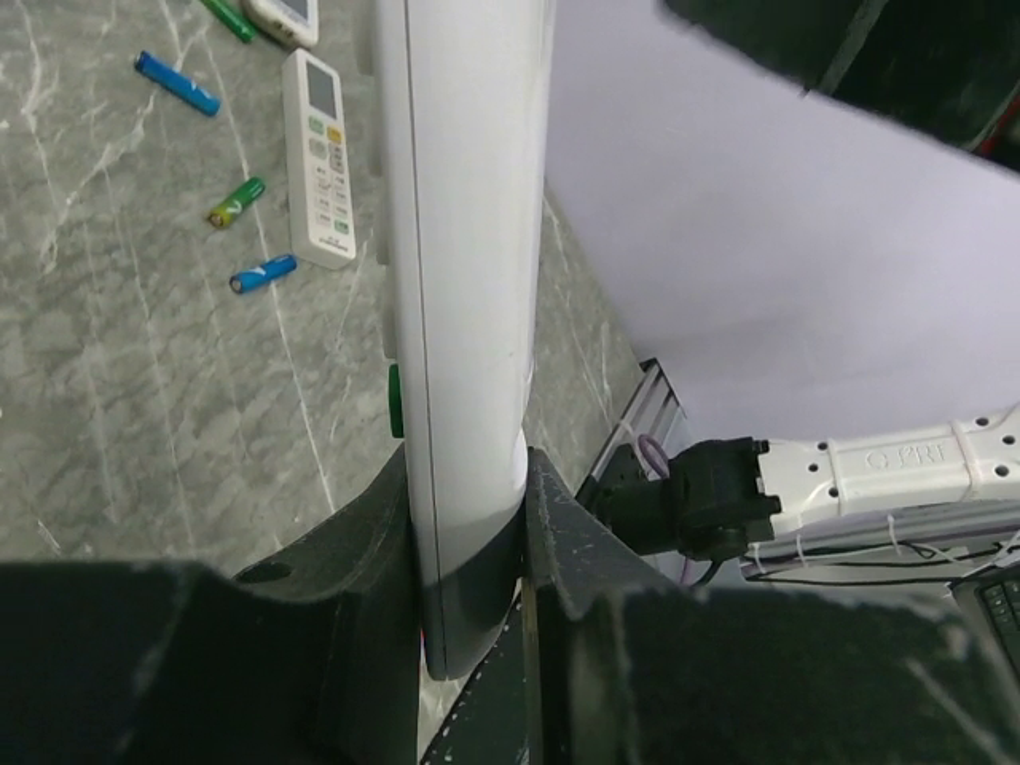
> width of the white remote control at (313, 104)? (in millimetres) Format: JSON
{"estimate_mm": 39}
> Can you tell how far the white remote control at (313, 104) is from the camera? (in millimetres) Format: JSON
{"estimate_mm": 400}
